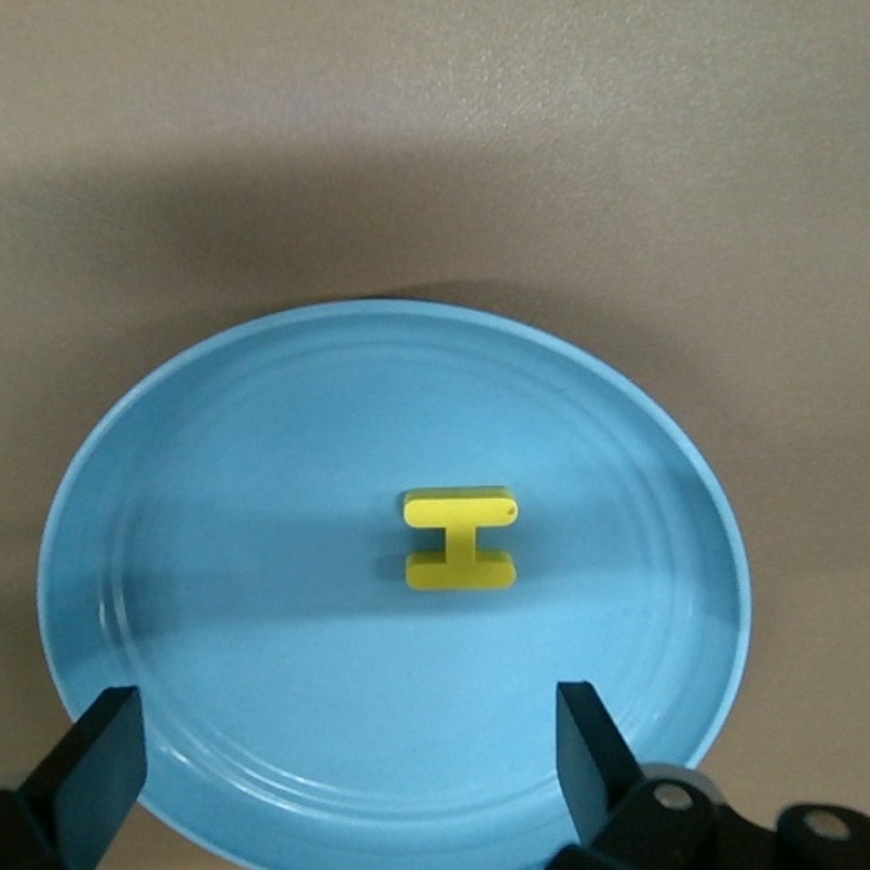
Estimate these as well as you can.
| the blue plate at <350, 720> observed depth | 231 millimetres |
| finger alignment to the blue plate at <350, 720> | left by 4 millimetres; down by 41 millimetres |
